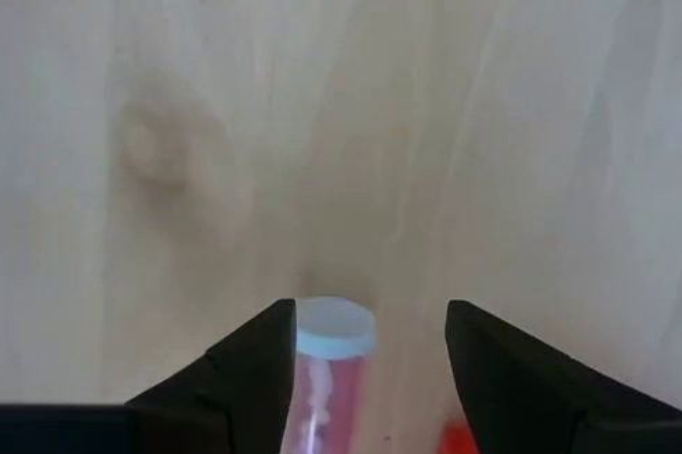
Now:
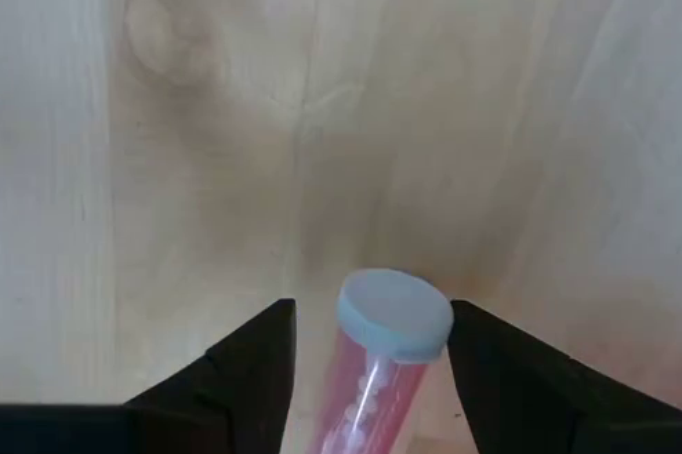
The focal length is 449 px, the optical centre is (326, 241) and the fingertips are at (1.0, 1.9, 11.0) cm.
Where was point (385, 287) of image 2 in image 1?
[327, 309]
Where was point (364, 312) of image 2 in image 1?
[316, 331]
